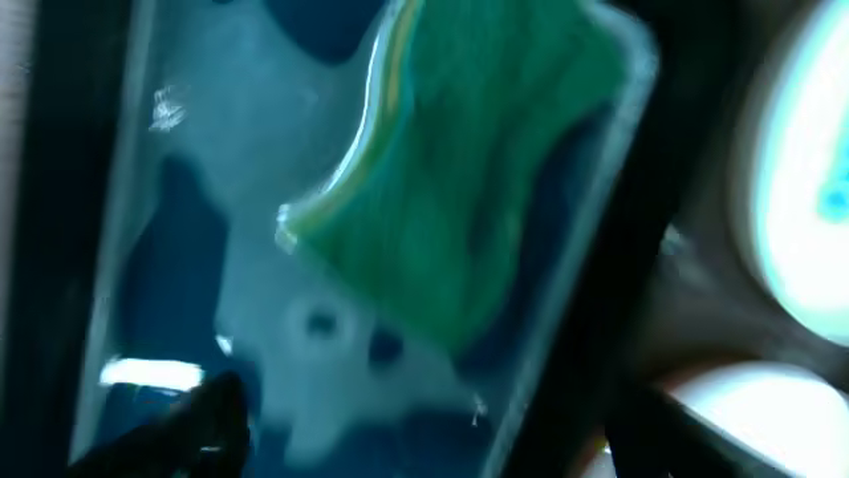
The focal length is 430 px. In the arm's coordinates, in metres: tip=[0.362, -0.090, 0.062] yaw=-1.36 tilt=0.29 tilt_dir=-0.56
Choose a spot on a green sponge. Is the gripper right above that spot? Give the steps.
Green sponge: pixel (496, 68)
Going straight down, the gripper lands at: (385, 285)
Gap right in the image: about 0.028 m
Gap up in the image: about 0.073 m
Image right, in the arm's axes = (cos(yaw), sin(yaw)) = (cos(-1.36), sin(-1.36)) = (0.209, -0.978)
Image up, in the arm's axes = (-sin(yaw), cos(yaw)) = (0.978, 0.209)
Move = gap right * image right + gap up * image up = 0.028 * (0.209, -0.978) + 0.073 * (0.978, 0.209) = (0.077, -0.012) m
Goal = tip + move = (0.362, -0.090) + (0.077, -0.012) = (0.439, -0.102) m
Distance to move = sqrt(0.077^2 + (-0.012)^2) = 0.078 m
Lined up (within 0.02 m)? 0.078 >= 0.02, so no
